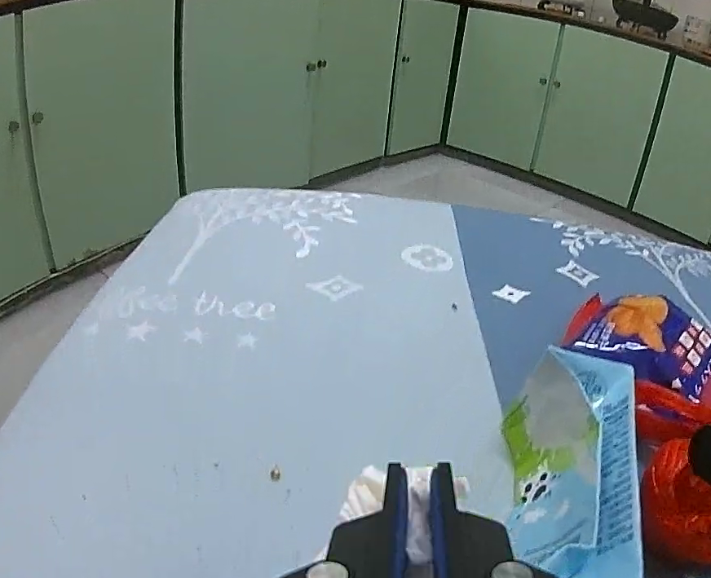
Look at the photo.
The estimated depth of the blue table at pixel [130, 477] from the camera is 0.17 m.
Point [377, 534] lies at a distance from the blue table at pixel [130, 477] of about 0.13 m.
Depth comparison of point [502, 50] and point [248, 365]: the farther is point [502, 50].
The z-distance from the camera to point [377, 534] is 0.08 m.
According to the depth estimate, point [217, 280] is 0.29 m from the camera.
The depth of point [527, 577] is 0.07 m.
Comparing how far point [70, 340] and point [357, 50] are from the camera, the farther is point [357, 50].
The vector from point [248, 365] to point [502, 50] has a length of 2.17 m.
